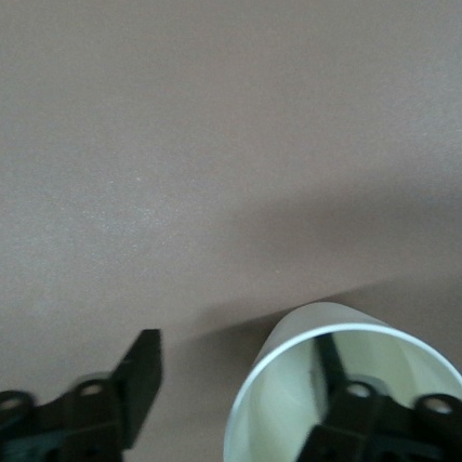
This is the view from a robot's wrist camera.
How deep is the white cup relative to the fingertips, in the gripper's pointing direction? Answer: Around 19 mm.
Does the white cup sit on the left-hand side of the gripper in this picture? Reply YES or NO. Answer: NO.
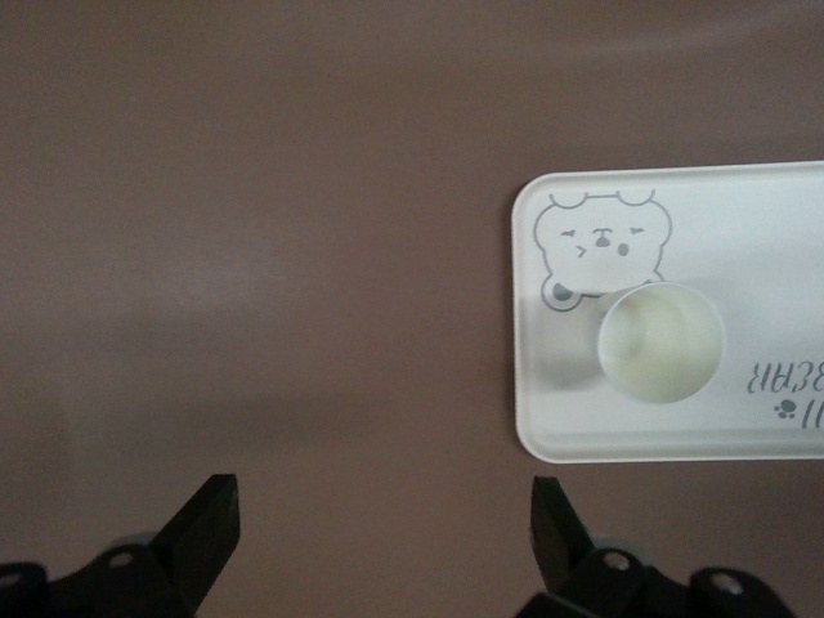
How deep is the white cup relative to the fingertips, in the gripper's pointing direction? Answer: Around 222 mm.
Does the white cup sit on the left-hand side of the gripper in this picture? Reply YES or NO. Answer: NO.
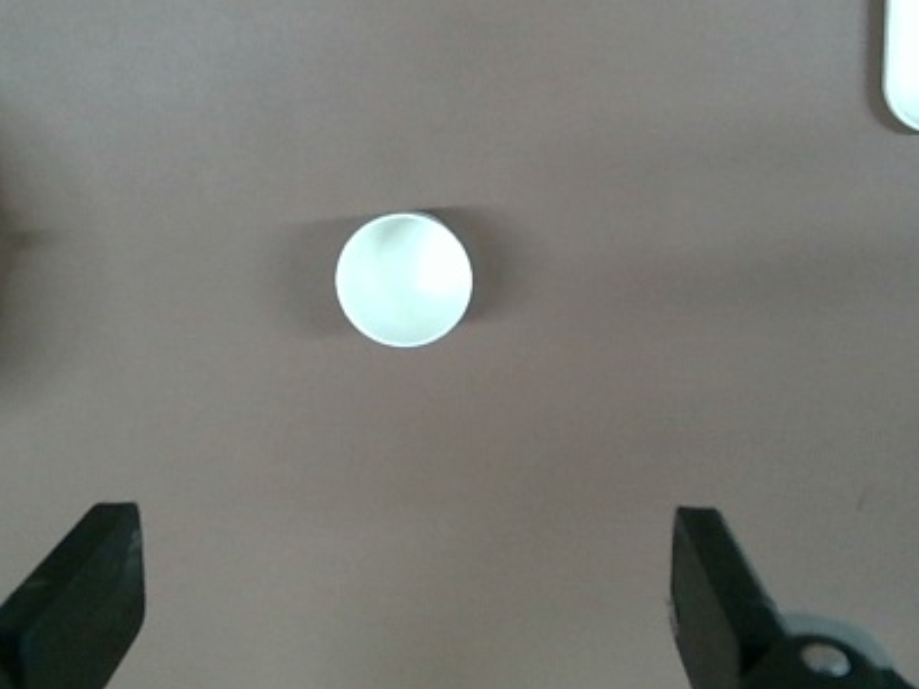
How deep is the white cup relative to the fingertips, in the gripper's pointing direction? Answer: Around 415 mm.
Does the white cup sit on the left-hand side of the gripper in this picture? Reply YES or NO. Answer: YES.
